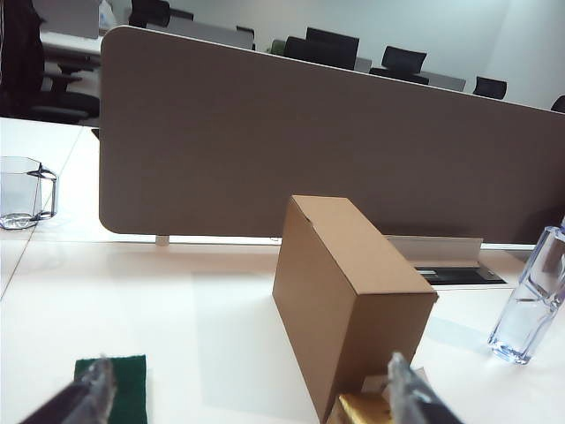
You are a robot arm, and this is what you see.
In this picture, how far from the camera is pixel <206, 198>?
69.0 centimeters
Please give distance of pixel <206, 198> from pixel <457, 169>.
51.1 centimeters
Pixel <457, 169>: more than 59 centimeters from the lens or not?
yes
Depth to pixel <524, 97>, please.
420.8 centimeters
what is the distance from camera to pixel <107, 18> minus the distance to pixel <241, 234>
270.4 centimeters
Give me the range from the camera to pixel <92, 311>.
53.3 centimeters
In this photo, does pixel <380, 268> lie less than 80 centimeters from the point the shot was taken from?
yes
how far pixel <92, 311> from pixel <107, 18>
366.9 centimeters
